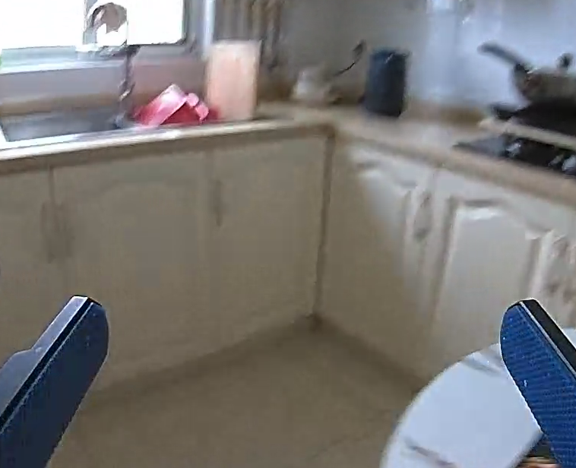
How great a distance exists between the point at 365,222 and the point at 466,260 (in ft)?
1.151

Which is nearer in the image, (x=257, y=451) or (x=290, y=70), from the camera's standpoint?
(x=257, y=451)

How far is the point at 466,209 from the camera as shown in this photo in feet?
3.616

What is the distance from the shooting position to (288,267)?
1492 mm

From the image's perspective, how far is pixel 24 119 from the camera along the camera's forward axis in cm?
122.1

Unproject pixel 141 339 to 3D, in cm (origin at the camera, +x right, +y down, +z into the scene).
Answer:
(-40.2, 29.8, 124.1)

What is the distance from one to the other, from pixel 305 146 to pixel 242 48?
364mm

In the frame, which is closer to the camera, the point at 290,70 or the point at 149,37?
the point at 149,37

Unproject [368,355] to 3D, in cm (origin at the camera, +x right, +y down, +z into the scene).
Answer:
(27.0, 41.8, 154.7)

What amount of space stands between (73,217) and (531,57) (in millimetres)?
1463

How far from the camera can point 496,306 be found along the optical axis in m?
1.088

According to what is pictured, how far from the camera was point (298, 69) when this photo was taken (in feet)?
6.263

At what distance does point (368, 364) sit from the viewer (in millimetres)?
1533

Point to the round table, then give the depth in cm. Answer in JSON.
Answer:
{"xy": [458, 409], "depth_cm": 42.3}

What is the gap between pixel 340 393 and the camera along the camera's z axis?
1.394 meters

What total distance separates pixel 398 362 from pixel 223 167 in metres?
0.796

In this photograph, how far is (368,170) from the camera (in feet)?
4.373

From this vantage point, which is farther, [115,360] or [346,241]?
[346,241]
